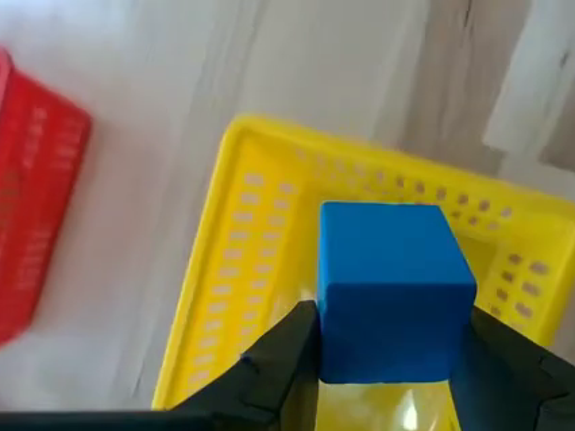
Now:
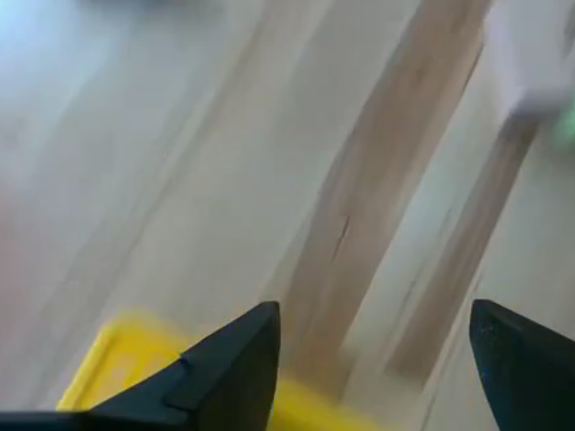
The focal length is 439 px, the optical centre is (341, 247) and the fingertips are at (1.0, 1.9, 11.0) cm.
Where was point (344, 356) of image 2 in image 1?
[488, 149]
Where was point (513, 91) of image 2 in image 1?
out of view
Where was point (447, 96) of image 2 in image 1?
out of view
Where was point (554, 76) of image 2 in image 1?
out of view
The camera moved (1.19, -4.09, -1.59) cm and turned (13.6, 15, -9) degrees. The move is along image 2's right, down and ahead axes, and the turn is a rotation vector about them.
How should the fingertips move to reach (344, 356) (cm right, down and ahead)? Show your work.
Same point in image 1: (488, 149)
Lens distortion: small
With the camera's turn undone = (488, 149) rotated by (-13.6, -15, 9) degrees = (371, 271)
Shift in y = 271 − 356 = -85 px
Pixels from centre = 271 − 247 = 24 px
Depth = (focal length × move down − pixels from centre × move ahead) ÷ shift = (439 × (-4.09) − 24 × (-1.59)) ÷ (-85) = (-1795.51 − (-38.16)) ÷ (-85) = -1757.35 ÷ (-85) = 20.7 cm
Right of the camera = (x − centre x) × depth ÷ focal length = (344 − 341) × 20.7 ÷ 439 = 0.1 cm
Down from the camera = (y − centre y) × depth ÷ focal length = (356 − 247) × 20.7 ÷ 439 = 5.1 cm
From the fingertips = (right, down, depth) − fingertips = (0.1, 5.1, 20.7) − (1.0, 1.9, 11.0) = (-0.9, 3.2, 9.7) cm
Between the fingers? no
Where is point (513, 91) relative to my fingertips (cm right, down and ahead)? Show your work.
Same point in image 1: out of view, so can't triangulate
Depth by eye ≈ 21.0 cm
Right of the camera = (x − centre x) × depth ÷ focal length = (513 − 341) × 21.0 ÷ 439 = 8.2 cm
Down from the camera = (y − centre y) × depth ÷ focal length = (91 − 247) × 21.0 ÷ 439 = -7.5 cm
From the fingertips = (right, down, depth) − fingertips = (8.2, -7.5, 21.0) − (1.0, 1.9, 11.0) = (7.2, -9.4, 10.0) cm
Between the fingers? no
